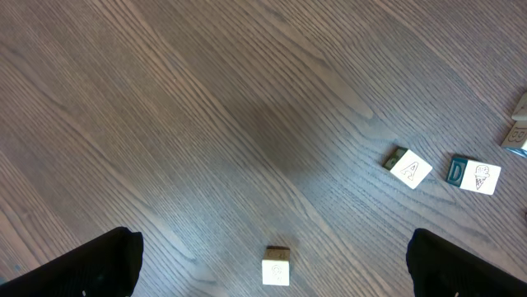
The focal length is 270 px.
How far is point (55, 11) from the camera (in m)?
0.346
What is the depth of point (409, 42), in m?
0.285
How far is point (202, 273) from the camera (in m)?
0.348
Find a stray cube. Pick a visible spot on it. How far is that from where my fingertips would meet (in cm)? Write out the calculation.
Where the fingertips would meet: at (261, 243), depth ~ 9.5 cm
Stray cube: at (275, 262), depth ~ 30.1 cm
Forward = object depth - fingertip depth = 30.1 - 9.5 = 20.6 cm
Right of the fingertips ~ 1.3 cm
Down from the fingertips ~ 9.4 cm
Straight-line distance = sqrt(forward**2 + right**2 + down**2) = sqrt(20.6**2 + 1.3**2 + 9.4**2) = 22.7 cm
